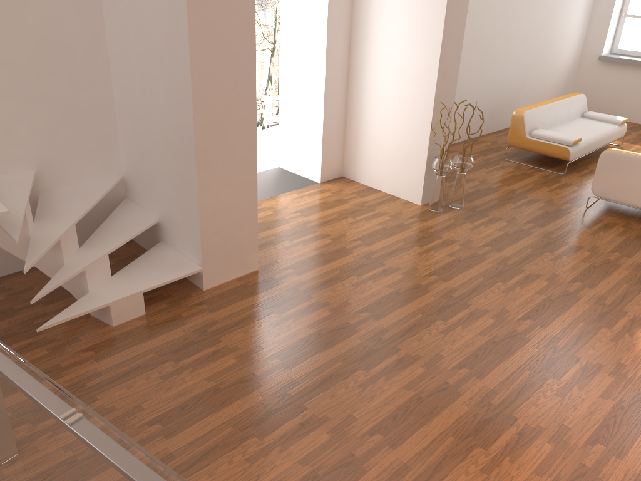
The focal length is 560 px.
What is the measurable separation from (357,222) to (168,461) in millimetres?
3076

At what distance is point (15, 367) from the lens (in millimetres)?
2077

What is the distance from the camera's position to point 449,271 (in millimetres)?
4444

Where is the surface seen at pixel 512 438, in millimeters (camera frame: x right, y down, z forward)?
(991, 1020, 2859)

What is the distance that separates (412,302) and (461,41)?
8.82 ft

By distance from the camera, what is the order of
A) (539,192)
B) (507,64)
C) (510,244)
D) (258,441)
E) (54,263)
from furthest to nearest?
(507,64)
(539,192)
(510,244)
(54,263)
(258,441)

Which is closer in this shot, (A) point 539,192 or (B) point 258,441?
(B) point 258,441

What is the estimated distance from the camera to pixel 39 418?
6.07 ft

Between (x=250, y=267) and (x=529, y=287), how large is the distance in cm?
216

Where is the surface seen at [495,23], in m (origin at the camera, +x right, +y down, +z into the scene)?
(2.37, -2.94, 7.52)

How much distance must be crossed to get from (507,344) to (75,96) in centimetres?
348

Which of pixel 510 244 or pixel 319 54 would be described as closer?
pixel 510 244

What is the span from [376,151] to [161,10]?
3.00 metres

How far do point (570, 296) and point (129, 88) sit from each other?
141 inches

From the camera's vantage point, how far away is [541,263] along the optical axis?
15.2 ft

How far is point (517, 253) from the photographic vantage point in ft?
15.7

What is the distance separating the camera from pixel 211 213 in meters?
3.84

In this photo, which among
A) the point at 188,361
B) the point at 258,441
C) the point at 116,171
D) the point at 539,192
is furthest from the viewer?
the point at 539,192

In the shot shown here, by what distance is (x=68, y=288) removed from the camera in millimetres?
3626

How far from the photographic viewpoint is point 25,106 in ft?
12.5

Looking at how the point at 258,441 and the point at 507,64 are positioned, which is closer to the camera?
the point at 258,441

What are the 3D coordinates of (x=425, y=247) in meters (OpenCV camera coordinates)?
(0.92, 0.06, 4.83)

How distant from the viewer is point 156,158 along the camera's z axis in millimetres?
4002
